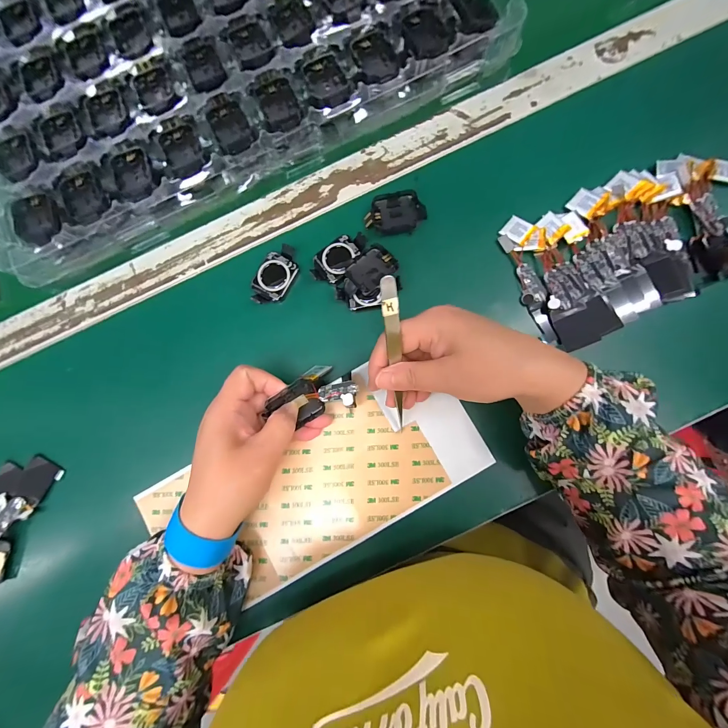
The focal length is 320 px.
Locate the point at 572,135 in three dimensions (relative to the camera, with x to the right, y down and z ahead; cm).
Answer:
(19.3, -21.1, 29.6)

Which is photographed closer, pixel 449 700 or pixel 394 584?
pixel 449 700

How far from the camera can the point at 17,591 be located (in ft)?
1.024

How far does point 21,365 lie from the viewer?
0.293m

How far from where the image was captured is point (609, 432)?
19.2 cm

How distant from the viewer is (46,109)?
290 millimetres

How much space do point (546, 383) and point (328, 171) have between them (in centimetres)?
26.3

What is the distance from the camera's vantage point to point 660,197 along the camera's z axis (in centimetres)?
27.2

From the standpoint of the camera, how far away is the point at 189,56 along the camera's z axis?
0.951 feet

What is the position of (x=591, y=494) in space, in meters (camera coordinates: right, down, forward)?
(0.154, 0.088, 0.216)

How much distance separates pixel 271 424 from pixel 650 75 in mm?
462

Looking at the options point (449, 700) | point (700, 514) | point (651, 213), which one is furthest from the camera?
point (651, 213)

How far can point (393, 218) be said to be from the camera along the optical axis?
0.284 meters

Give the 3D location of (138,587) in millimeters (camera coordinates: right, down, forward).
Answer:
(-139, 138, 198)

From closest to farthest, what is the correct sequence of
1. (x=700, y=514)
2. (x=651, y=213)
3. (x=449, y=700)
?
1. (x=449, y=700)
2. (x=700, y=514)
3. (x=651, y=213)

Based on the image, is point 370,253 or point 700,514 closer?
point 700,514

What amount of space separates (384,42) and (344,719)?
0.464m

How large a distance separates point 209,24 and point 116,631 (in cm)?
48.3

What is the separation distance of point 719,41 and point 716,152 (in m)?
0.105

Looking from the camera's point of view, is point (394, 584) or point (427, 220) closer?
point (394, 584)

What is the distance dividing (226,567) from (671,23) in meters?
0.604

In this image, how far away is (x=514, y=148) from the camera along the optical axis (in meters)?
0.295

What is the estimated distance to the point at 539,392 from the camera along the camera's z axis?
0.195 meters
